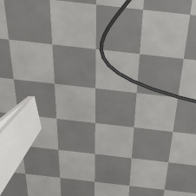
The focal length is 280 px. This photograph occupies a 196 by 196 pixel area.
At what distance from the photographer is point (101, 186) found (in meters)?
0.447

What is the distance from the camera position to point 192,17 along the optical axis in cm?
29.2

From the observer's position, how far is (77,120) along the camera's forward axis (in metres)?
0.397

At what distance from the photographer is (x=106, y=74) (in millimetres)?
353
